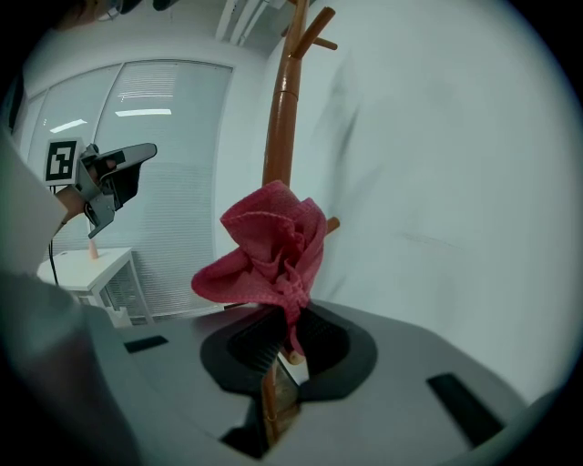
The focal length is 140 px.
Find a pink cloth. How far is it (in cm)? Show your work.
Location: (278, 232)
Edge pixels: (252, 301), (311, 199)
Size in the image = √((311 - 252)² + (301 - 199)²) = 118 px
Physical size ≈ 8.6 cm
Distance from the camera = focal length × physical size / size in the image = 140 × 8.6 / 118 = 10.2 cm
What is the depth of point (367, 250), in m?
0.29
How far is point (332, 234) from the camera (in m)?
0.38
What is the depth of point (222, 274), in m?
0.10
